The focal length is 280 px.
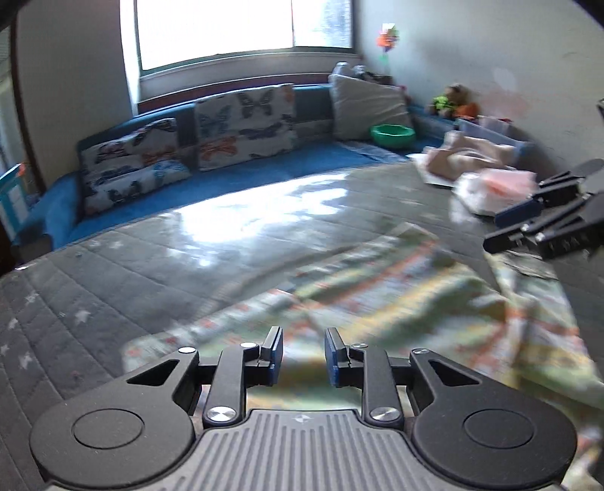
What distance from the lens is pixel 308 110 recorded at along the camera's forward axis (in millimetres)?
1645

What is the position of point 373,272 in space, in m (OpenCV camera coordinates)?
(0.071, 0.007, 0.279)

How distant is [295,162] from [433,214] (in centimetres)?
118.4

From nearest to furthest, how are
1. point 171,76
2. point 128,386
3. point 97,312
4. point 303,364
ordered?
point 128,386 → point 303,364 → point 97,312 → point 171,76

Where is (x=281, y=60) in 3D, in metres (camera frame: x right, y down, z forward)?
(-0.194, -1.807, 1.996)

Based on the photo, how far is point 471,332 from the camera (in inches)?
8.44

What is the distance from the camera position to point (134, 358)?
0.672 ft

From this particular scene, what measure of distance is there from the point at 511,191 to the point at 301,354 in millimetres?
392

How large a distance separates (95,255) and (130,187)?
3.675ft

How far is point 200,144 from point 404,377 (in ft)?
5.411

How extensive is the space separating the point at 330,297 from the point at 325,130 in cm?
175.9

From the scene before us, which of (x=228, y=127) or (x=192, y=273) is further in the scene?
(x=228, y=127)

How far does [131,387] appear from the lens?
6.3 cm

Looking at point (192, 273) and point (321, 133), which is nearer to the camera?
point (192, 273)

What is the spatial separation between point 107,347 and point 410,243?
1.127 feet

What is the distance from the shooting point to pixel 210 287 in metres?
0.271

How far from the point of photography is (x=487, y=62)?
3.807ft

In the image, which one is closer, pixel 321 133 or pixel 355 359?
pixel 355 359

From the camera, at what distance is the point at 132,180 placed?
3.979ft

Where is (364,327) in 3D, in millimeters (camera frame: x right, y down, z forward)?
(51, 52, 226)

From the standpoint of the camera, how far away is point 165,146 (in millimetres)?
1341

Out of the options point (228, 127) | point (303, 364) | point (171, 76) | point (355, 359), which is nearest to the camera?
point (355, 359)

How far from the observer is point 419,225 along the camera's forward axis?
1.129 feet
